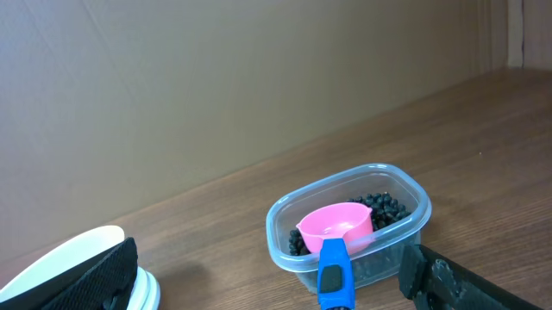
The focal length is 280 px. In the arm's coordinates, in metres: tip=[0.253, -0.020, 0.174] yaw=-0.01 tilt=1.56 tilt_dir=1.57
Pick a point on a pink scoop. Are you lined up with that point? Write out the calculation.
Pink scoop: at (340, 220)
Going straight down, the gripper lands: below the image
Error right in the image ≈ 0.022 m
Error up in the image ≈ 0.164 m
Image right, in the arm's axes = (cos(yaw), sin(yaw)) = (cos(-0.01), sin(-0.01)) = (1.000, -0.010)
Image up, in the arm's axes = (-sin(yaw), cos(yaw)) = (0.010, 1.000)
Move = error right × image right + error up × image up = 0.022 × (1.000, -0.010) + 0.164 × (0.010, 1.000) = (0.024, 0.164) m
New position = tip + move = (0.253, -0.020) + (0.024, 0.164) = (0.277, 0.144) m
Length of the move = √(0.024² + 0.164²) = 0.166 m
Lined up (within 0.02 m)? 0.166 ≥ 0.02, so no
